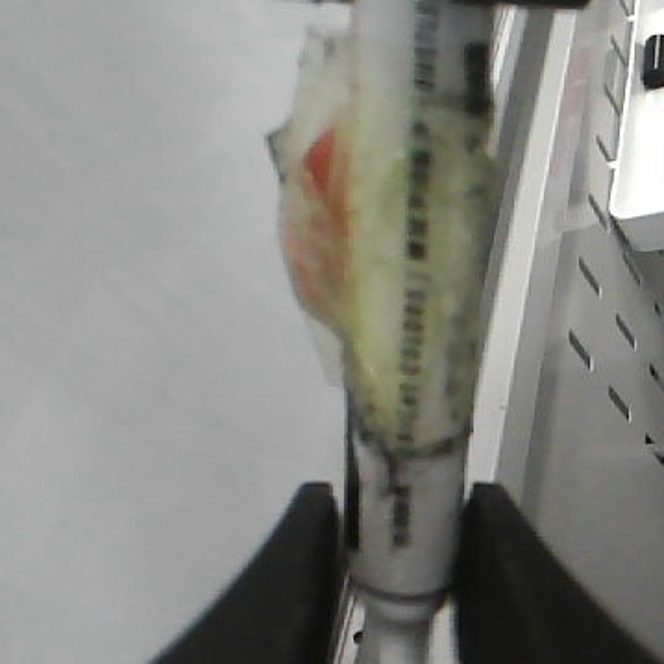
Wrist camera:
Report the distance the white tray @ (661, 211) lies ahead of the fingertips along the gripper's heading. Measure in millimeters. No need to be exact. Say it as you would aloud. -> Three hundred seventeen millimetres
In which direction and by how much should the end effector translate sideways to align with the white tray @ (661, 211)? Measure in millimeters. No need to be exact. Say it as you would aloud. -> Right: one hundred twenty-eight millimetres
